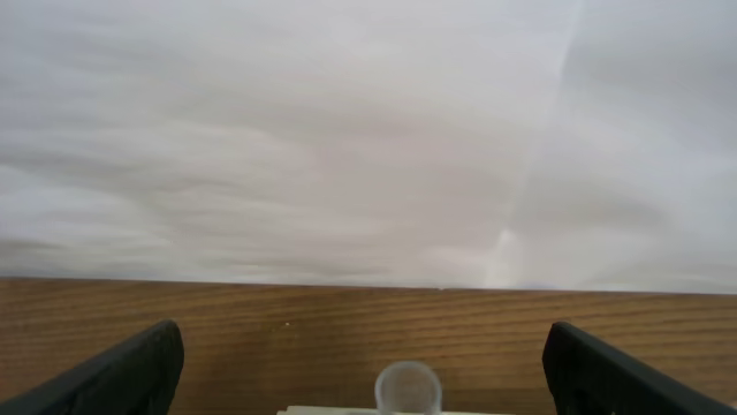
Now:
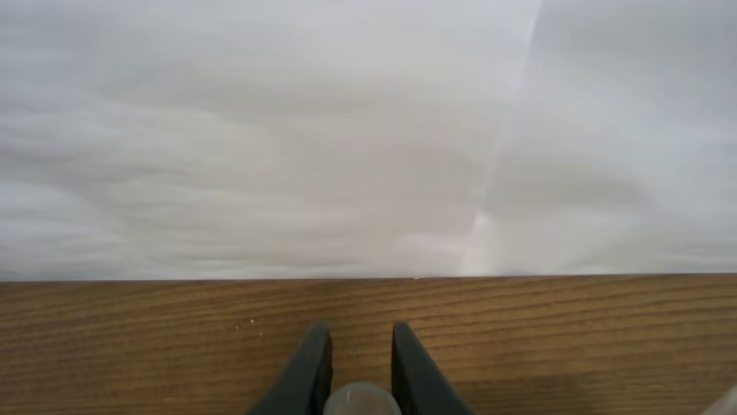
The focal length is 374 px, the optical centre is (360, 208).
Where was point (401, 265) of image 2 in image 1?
[427, 276]
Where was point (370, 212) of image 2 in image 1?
[402, 226]
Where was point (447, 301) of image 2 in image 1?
[470, 312]
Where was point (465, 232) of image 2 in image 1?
[490, 247]
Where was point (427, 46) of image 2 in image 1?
[466, 79]
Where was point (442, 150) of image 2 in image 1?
[473, 171]
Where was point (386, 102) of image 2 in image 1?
[424, 127]
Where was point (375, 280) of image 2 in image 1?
[402, 290]
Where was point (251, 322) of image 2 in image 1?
[286, 325]
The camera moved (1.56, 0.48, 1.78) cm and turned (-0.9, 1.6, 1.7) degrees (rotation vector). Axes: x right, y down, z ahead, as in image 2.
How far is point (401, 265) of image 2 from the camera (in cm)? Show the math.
In image 1: (427, 276)
Lens distortion: small
With the camera's turn undone = (427, 276) rotated by (0.9, -1.6, -1.7) degrees = (418, 268)
Shift in x = 418 - 401 = 17 px
Pixels from centre = 418 - 360 = 58 px
Depth = (focal length * move right - pixels from centre * move ahead) / shift = (374 * 1.56 - 58 * 1.78) / 17 = (583.44 - 103.24) / 17 = 480.2 / 17 = 28.2 cm
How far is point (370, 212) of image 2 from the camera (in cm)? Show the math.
In image 1: (402, 226)
Lens distortion: small
With the camera's turn undone = (402, 226) rotated by (0.9, -1.6, -1.7) degrees = (392, 219)
Shift in x = 392 - 370 = 22 px
Pixels from centre = 392 - 360 = 32 px
Depth = (focal length * move right - pixels from centre * move ahead) / shift = (374 * 1.56 - 32 * 1.78) / 22 = (583.44 - 56.96) / 22 = 526.48 / 22 = 23.9 cm
